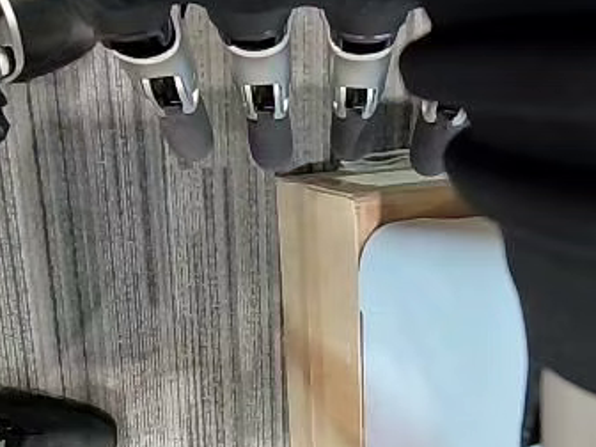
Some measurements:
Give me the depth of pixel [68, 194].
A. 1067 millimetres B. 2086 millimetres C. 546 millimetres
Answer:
C
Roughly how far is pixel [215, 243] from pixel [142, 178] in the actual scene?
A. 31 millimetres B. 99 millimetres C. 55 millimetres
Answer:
B
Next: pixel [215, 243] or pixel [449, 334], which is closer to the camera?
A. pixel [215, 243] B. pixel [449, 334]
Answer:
B
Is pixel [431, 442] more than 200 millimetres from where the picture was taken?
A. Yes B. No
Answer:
A
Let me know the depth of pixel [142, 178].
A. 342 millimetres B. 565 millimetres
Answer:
B
